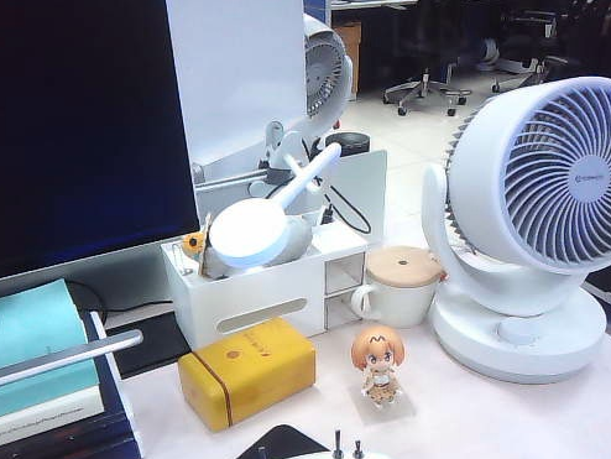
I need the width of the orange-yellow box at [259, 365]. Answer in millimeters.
For the orange-yellow box at [259, 365], the width is 91mm.
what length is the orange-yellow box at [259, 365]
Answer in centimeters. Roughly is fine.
Tip to tip, the orange-yellow box at [259, 365] measures about 15cm.
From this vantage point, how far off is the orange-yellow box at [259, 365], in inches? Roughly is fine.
The orange-yellow box at [259, 365] is at a depth of 24in.
